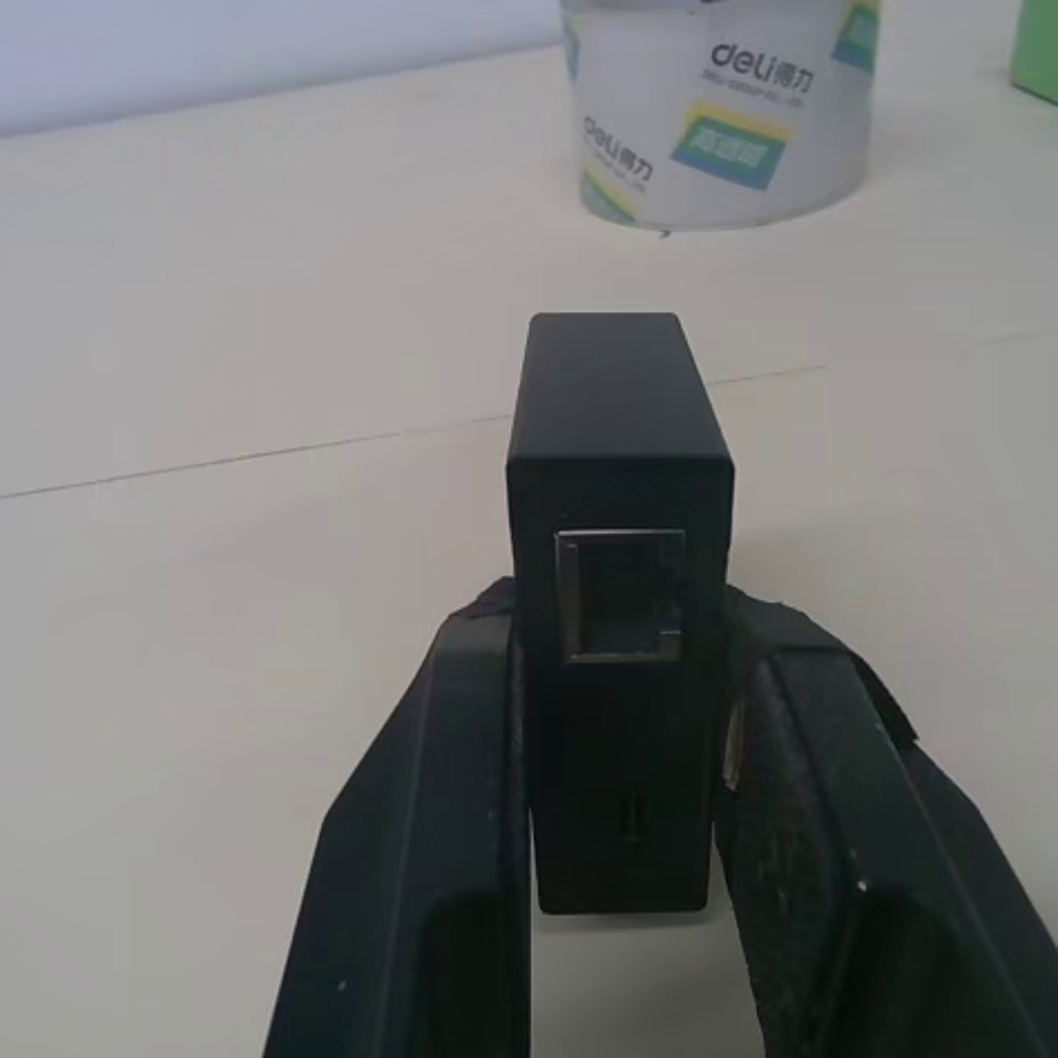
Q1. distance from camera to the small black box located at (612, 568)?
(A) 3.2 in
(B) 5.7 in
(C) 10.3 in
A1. (A)

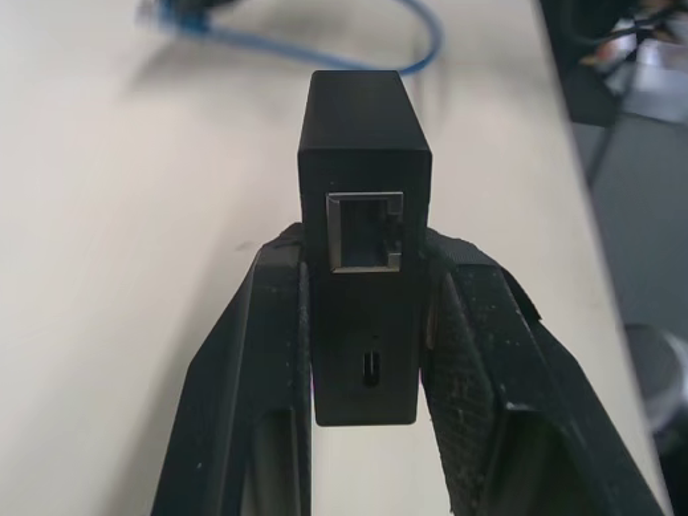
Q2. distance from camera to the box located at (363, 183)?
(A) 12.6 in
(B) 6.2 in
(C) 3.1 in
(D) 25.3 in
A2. (C)

